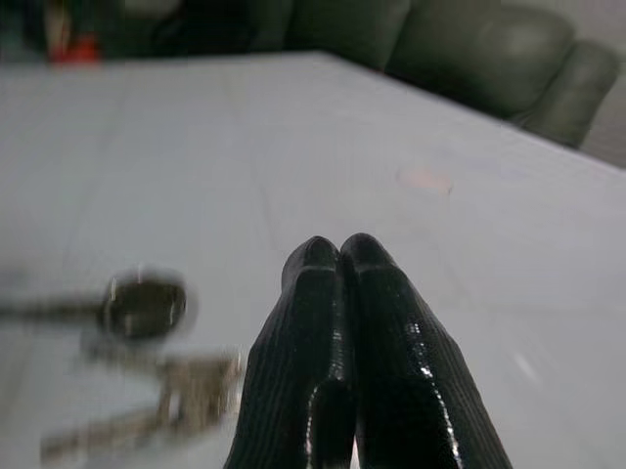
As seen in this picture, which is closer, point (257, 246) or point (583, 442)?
point (583, 442)

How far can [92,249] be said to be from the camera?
0.20m

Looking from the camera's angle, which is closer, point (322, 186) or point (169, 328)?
point (169, 328)

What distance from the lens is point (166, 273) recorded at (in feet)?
0.64

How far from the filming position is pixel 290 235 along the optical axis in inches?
9.67

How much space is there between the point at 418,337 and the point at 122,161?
0.870 ft

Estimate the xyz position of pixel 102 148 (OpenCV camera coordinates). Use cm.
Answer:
(-14.9, -5.8, 28.4)

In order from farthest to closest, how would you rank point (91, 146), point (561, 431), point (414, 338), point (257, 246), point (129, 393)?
1. point (91, 146)
2. point (257, 246)
3. point (561, 431)
4. point (129, 393)
5. point (414, 338)

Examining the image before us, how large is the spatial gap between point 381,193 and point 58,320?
241mm

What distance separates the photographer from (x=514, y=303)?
0.24 metres

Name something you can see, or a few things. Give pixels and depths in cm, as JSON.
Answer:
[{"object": "keys", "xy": [166, 391], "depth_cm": 14.1}]

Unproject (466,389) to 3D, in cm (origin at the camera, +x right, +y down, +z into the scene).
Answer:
(2.4, 2.4, 6.1)

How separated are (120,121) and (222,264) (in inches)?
7.62

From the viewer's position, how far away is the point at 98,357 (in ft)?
0.49

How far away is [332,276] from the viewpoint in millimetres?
75

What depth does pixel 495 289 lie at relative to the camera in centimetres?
24.9

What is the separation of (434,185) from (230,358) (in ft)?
0.90

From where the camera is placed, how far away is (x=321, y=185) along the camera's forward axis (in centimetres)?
31.5
